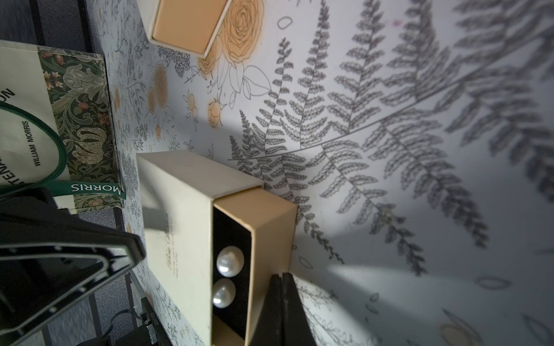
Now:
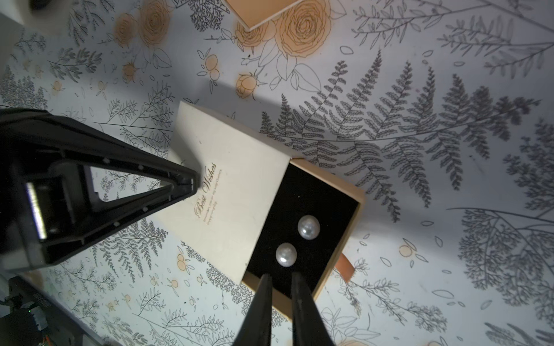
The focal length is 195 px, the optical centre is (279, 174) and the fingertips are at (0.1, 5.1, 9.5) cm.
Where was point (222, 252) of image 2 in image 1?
[191, 310]
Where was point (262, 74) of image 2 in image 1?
[222, 95]
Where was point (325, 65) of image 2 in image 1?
[268, 55]
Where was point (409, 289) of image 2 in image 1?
out of view
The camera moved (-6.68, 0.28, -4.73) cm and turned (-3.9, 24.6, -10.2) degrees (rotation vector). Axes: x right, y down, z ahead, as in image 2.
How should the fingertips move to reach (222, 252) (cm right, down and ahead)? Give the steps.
Same point in image 1: (191, 310)
Lens distortion: small
Corrected for the turn = (191, 310) rotated by (3.9, -24.6, 10.2) degrees = (30, 309)
Parallax in x = 30 - 222 = -192 px
Pixels from centre = 30 - 279 = -249 px
Depth = (focal length * move right - pixels from centre * move ahead) / parallax = (195 * (-6.68) - (-249) * (-4.73)) / (-192) = (-1302.6 - 1177.77) / (-192) = -2480.37 / (-192) = 12.9 cm
Right of the camera ~ -3.8 cm
Down from the camera ~ 4.8 cm
From the fingertips = (right, down, depth) - fingertips = (-3.8, 4.8, 12.9) - (0.1, 5.1, 9.5) = (-3.9, -0.3, 3.4) cm
Between the fingers? no
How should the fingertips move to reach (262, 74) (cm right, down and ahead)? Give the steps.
Same point in image 1: (222, 95)
Lens distortion: small
Corrected for the turn = (222, 95) rotated by (3.9, -24.6, 10.2) degrees = (129, 36)
Parallax in x = 129 - 262 = -133 px
Pixels from centre = 129 - 279 = -150 px
Depth = (focal length * move right - pixels from centre * move ahead) / parallax = (195 * (-6.68) - (-150) * (-4.73)) / (-133) = (-1302.6 - 709.5) / (-133) = -2012.1 / (-133) = 15.1 cm
Right of the camera ~ -1.3 cm
Down from the camera ~ -7.3 cm
From the fingertips = (right, down, depth) - fingertips = (-1.3, -7.3, 15.1) - (0.1, 5.1, 9.5) = (-1.4, -12.4, 5.6) cm
Between the fingers? no
